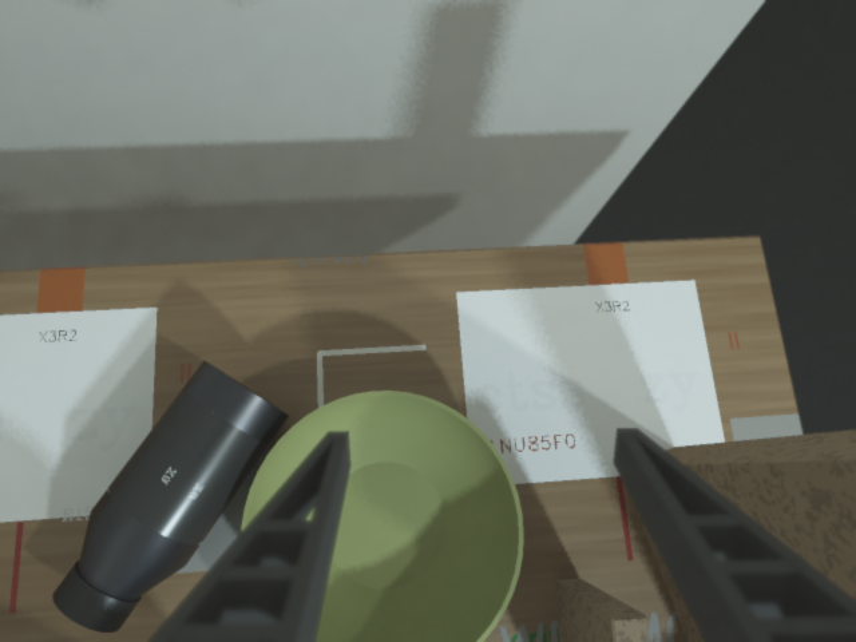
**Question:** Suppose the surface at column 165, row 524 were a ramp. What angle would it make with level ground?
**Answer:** Approx. 29°.

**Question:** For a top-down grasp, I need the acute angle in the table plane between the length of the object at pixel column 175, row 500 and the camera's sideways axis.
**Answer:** Approx. 58°.

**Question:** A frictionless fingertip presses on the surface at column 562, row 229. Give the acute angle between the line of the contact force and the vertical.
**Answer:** Approx. 90°.

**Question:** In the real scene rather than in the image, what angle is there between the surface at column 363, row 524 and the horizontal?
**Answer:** Approx. 0°.

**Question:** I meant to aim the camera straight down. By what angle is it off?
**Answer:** Approx. 15°.

